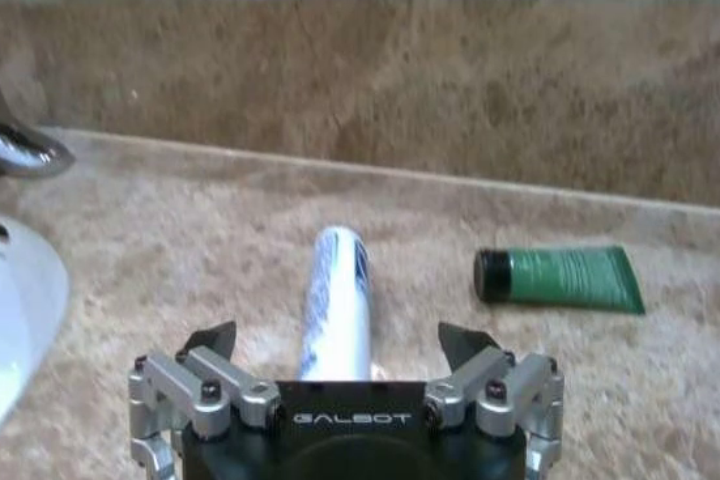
sensor-to-green tube distance:
0.265m
approx. length of the green tube:
0.103m
